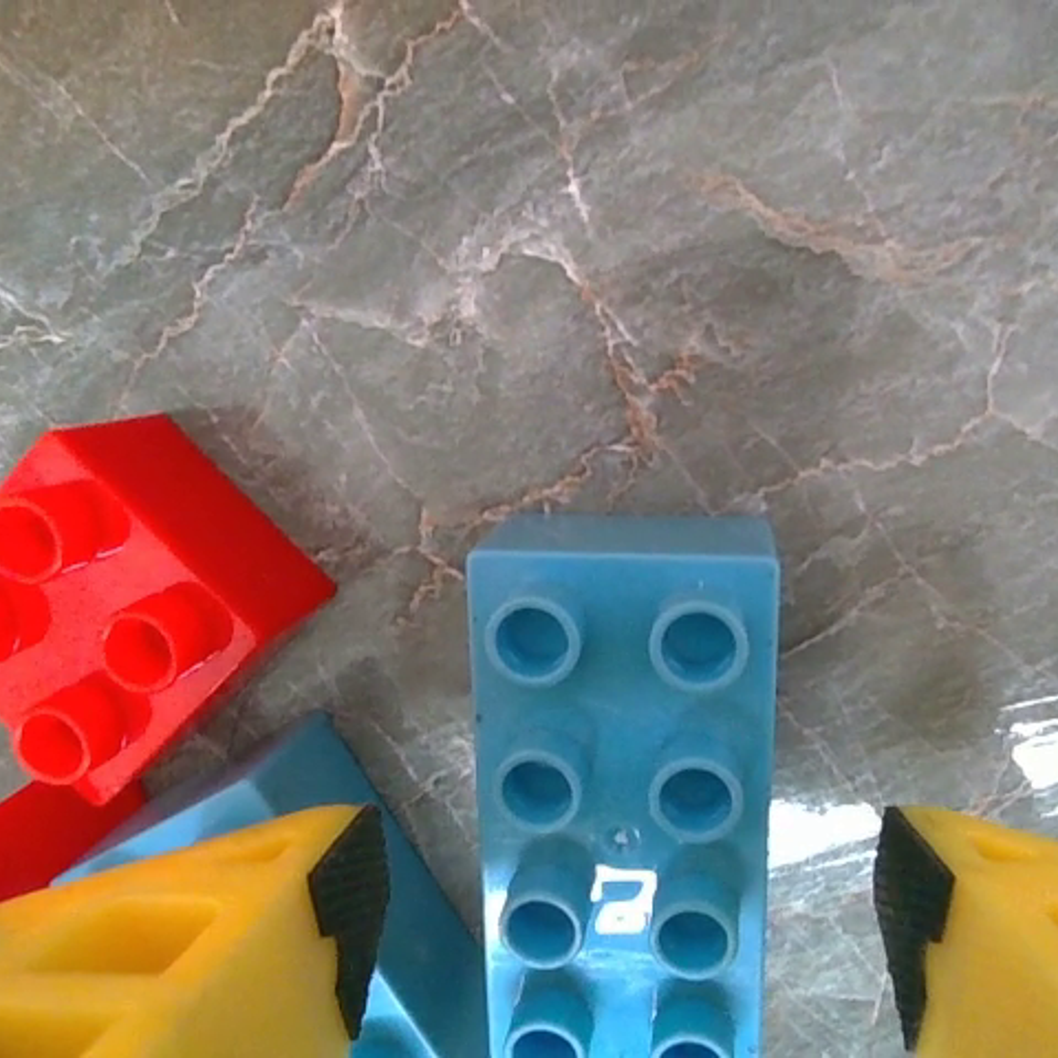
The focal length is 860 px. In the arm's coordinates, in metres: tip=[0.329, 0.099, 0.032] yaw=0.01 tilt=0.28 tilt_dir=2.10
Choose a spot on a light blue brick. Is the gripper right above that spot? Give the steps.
Light blue brick: pixel (622, 706)
Where the gripper would land: (630, 844)
Offset right in the picture ≈ -0.001 m
Offset up in the picture ≈ 0.016 m
Picture right, in the arm's axes = (cos(yaw), sin(yaw)) = (cos(0.01), sin(0.01)) = (1.000, 0.010)
Picture up, in the arm's axes = (-sin(yaw), cos(yaw)) = (-0.010, 1.000)
Move = offset right * picture right + offset up * picture up = -0.001 * (1.000, 0.010) + 0.016 * (-0.010, 1.000) = (-0.001, 0.016) m
Goal = tip + move = (0.329, 0.099) + (-0.001, 0.016) = (0.328, 0.115) m
Distance to move = sqrt((-0.001)^2 + 0.016^2) = 0.016 m
Lined up (within 0.02 m)? 0.016 < 0.02, so yes
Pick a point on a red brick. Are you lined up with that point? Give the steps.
Red brick: pixel (100, 607)
Where the gripper would land: (630, 844)
Offset right in the picture ≈ -0.058 m
Offset up in the picture ≈ 0.025 m
Picture right, in the arm's axes = (cos(yaw), sin(yaw)) = (cos(0.01), sin(0.01)) = (1.000, 0.010)
Picture up, in the arm's axes = (-sin(yaw), cos(yaw)) = (-0.010, 1.000)
Move = offset right * picture right + offset up * picture up = -0.058 * (1.000, 0.010) + 0.025 * (-0.010, 1.000) = (-0.058, 0.024) m
Goal = tip + move = (0.329, 0.099) + (-0.058, 0.024) = (0.271, 0.123) m
Distance to move = sqrt((-0.058)^2 + 0.024^2) = 0.063 m
Lined up (within 0.02 m)? 0.063 >= 0.02, so no
